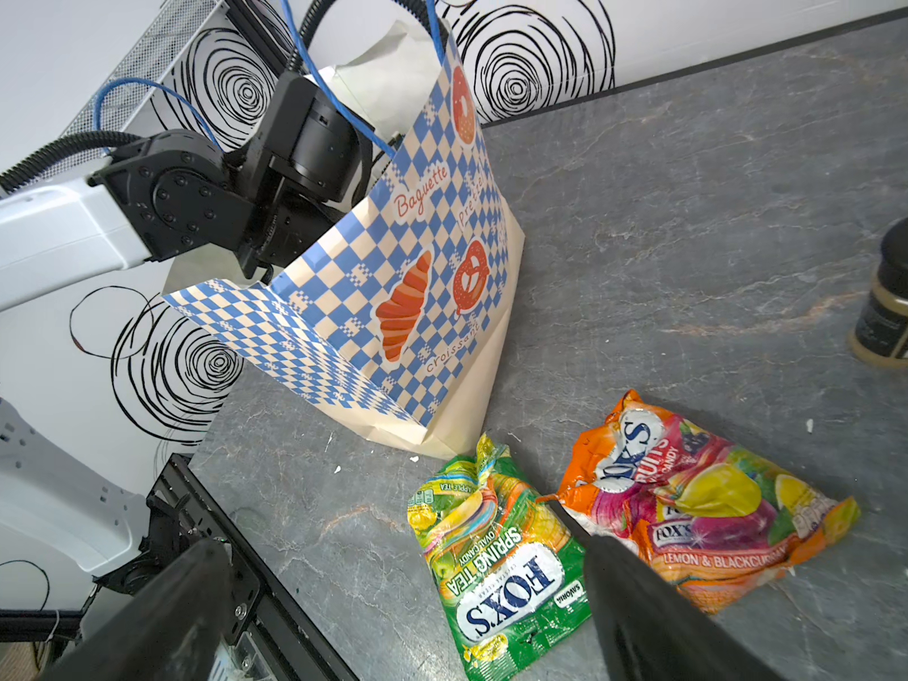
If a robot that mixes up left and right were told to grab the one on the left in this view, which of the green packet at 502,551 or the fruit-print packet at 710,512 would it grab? The fruit-print packet
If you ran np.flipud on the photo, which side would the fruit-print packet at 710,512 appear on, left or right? Right
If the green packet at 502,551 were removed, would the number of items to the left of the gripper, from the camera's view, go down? No
